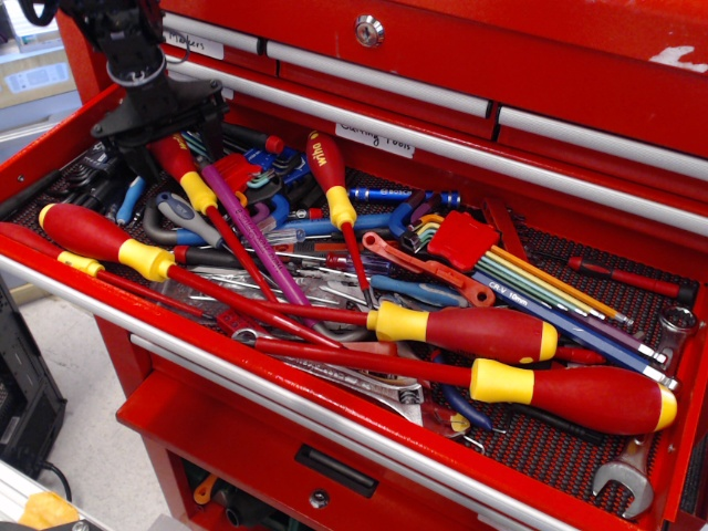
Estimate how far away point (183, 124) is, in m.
0.53
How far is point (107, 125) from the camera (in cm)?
50.1
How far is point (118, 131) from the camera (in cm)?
50.0
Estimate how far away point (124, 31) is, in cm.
43.5
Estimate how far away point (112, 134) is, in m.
0.50
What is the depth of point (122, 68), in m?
0.46
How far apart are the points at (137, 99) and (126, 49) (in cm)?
4.4
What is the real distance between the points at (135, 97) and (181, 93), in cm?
4.4
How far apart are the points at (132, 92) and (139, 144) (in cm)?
6.0
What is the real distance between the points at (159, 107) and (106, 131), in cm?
4.4
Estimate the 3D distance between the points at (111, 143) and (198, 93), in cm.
7.7
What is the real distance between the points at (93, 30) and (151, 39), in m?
0.04
